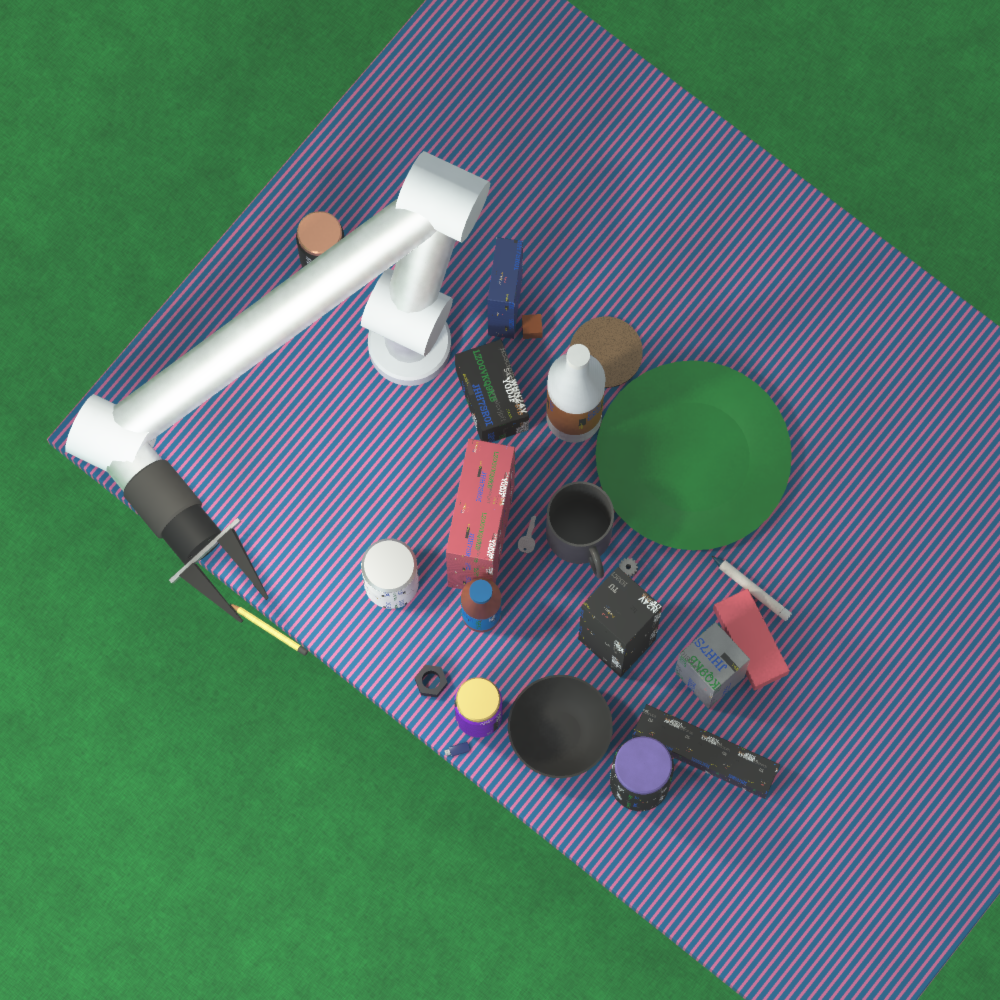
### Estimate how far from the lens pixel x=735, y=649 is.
482 centimeters

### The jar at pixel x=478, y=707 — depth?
481 centimeters

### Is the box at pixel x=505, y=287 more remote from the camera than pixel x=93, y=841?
No

